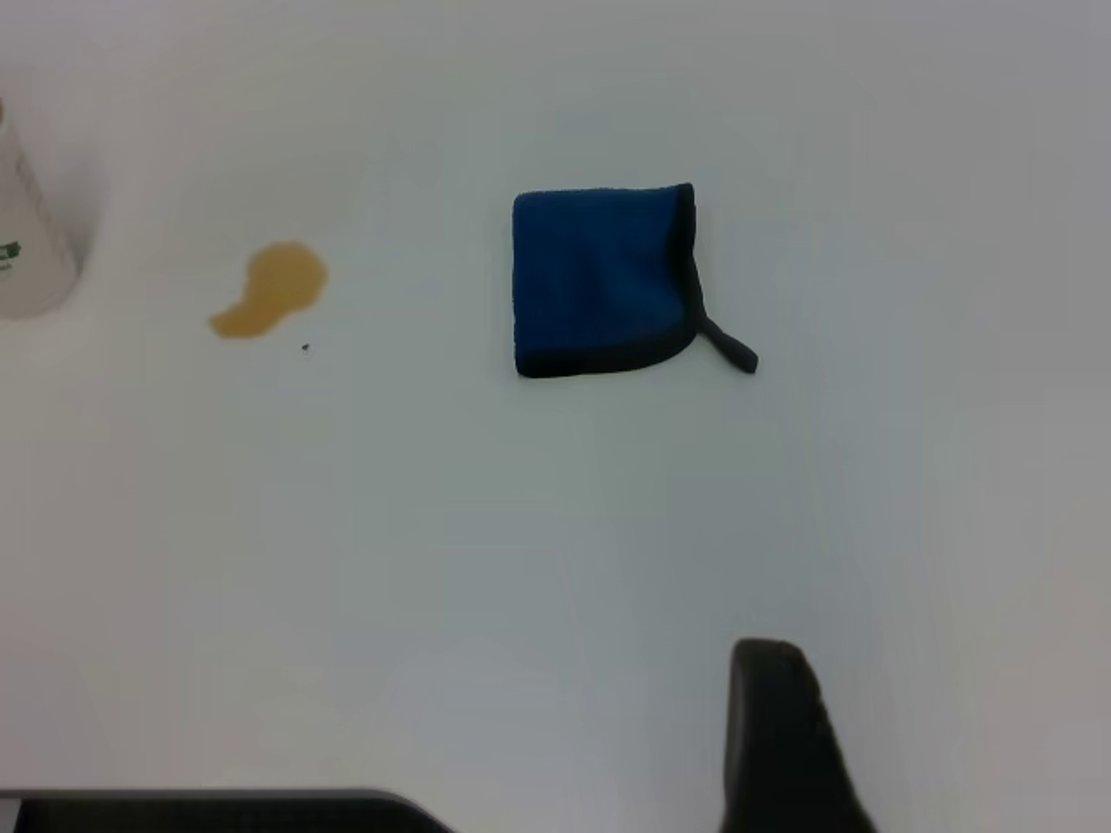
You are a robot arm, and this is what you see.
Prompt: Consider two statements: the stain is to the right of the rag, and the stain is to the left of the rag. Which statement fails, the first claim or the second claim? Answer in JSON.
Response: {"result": "the first claim"}

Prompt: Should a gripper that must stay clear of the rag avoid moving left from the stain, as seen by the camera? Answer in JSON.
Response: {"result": "no"}

